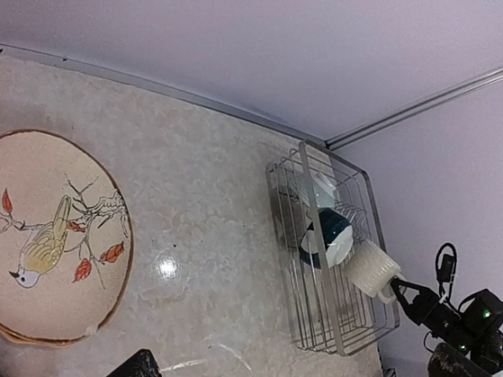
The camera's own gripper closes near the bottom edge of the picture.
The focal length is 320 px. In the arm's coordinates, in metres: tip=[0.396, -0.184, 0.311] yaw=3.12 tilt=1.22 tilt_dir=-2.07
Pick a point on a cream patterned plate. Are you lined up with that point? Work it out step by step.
Cream patterned plate: at (65, 219)
Where the gripper would land if lowered straight down: (67, 352)
Error right in the image ≈ -0.043 m
Error up in the image ≈ 0.123 m
Image right, in the arm's axes = (cos(yaw), sin(yaw)) = (cos(3.12), sin(3.12)) = (-1.000, 0.022)
Image up, in the arm's axes = (-sin(yaw), cos(yaw)) = (-0.022, -1.000)
Move = error right · image right + error up · image up = -0.043 · (-1.000, 0.022) + 0.123 · (-0.022, -1.000) = (0.040, -0.124) m
Goal = tip + move = (0.396, -0.184) + (0.040, -0.124) = (0.436, -0.308) m
Length of the move = √(0.040² + (-0.124)²) = 0.130 m
Lined up (within 0.02 m)? 0.130 ≥ 0.02, so no
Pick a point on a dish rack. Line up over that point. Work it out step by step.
Dish rack: at (335, 319)
Where the gripper would land if lowered straight down: (67, 352)
Error right in the image ≈ 0.374 m
Error up in the image ≈ 0.093 m
Image right, in the arm's axes = (cos(yaw), sin(yaw)) = (cos(3.12), sin(3.12)) = (-1.000, 0.022)
Image up, in the arm's axes = (-sin(yaw), cos(yaw)) = (-0.022, -1.000)
Move = error right · image right + error up · image up = 0.374 · (-1.000, 0.022) + 0.093 · (-0.022, -1.000) = (-0.376, -0.085) m
Goal = tip + move = (0.396, -0.184) + (-0.376, -0.085) = (0.020, -0.269) m
Length of the move = √((-0.376)² + (-0.085)²) = 0.385 m
Lined up already (within 0.02 m)? 0.385 ≥ 0.02, so no
